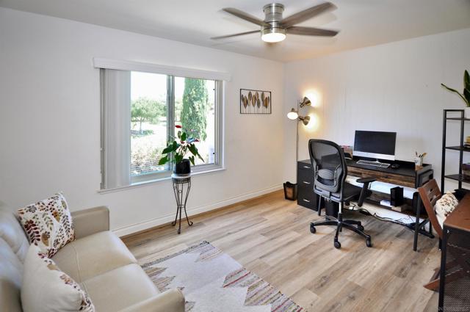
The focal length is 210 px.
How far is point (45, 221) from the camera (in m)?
1.560
